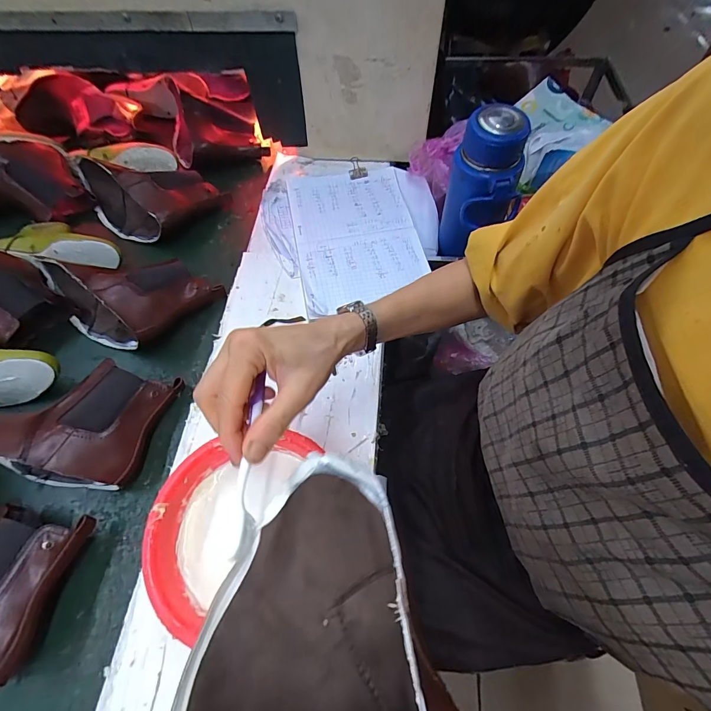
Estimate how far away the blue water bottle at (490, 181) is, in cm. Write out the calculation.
Edge pixels: (491, 103), (460, 257)
Real size: about 23.2 cm
Size in the image = sqrt((491 - 460)^2 + (257 - 103)^2) = 157 px
Focal length: about 370 px
Depth = focal length * real size / size in the image = 370 * 23.2 / 157 = 54.7 cm
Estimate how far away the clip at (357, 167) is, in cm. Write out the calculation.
Edge pixels: (356, 157), (356, 179)
Real size: about 4.1 cm
Size in the image = 179 - 157 = 22 px
Depth = focal length * real size / size in the image = 370 * 4.1 / 22 = 69.0 cm
